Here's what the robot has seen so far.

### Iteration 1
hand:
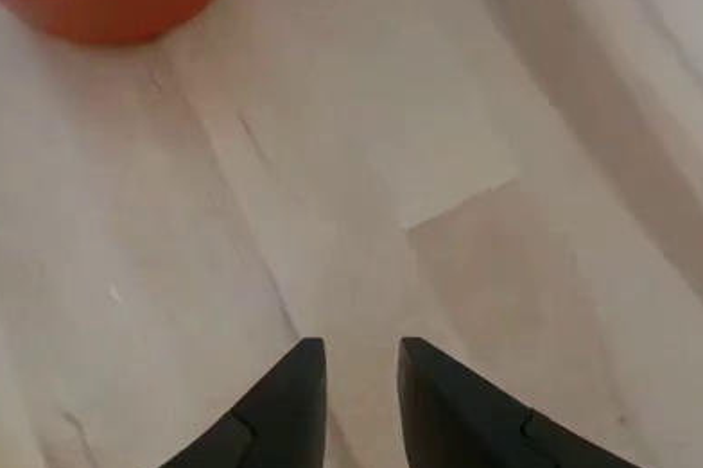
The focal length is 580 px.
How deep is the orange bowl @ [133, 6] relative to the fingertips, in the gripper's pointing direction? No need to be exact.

About 111 millimeters.

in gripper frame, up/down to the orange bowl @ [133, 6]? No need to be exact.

Jog 67 millimeters up.


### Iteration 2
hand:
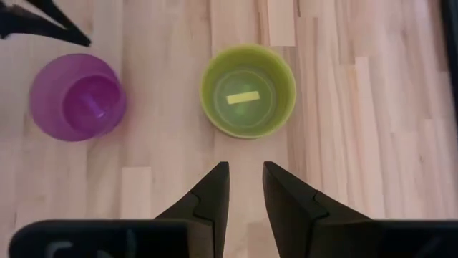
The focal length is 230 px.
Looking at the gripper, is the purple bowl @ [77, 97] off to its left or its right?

From what I can see, left.

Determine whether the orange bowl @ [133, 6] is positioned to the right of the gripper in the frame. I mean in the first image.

nope

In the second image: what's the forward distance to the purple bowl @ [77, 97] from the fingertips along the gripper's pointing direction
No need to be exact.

Approx. 230 millimeters.

